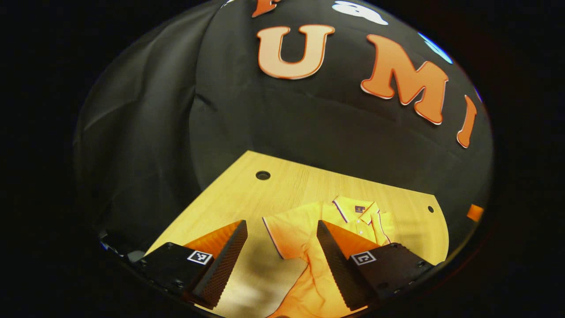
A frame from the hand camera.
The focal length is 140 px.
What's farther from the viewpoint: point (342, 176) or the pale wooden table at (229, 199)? point (342, 176)
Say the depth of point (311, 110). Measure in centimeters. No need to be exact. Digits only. 49
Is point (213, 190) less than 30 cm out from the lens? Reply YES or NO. NO
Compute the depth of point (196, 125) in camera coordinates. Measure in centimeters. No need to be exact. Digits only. 58
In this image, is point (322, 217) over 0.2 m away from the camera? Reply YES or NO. YES
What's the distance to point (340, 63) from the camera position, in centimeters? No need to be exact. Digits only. 34
